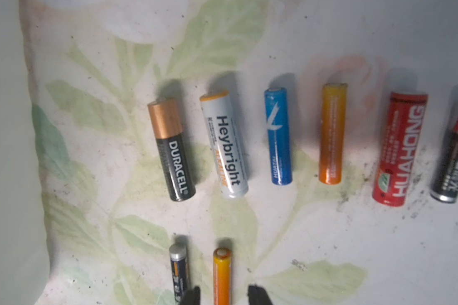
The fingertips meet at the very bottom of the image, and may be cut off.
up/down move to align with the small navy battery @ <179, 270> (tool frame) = Down: 4.8 centimeters.
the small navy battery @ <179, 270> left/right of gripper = Left.
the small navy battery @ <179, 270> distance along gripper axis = 4.9 centimeters.
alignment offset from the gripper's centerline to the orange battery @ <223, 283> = Right: 0.4 centimeters / down: 5.2 centimeters.
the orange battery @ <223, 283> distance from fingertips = 7.0 centimeters.
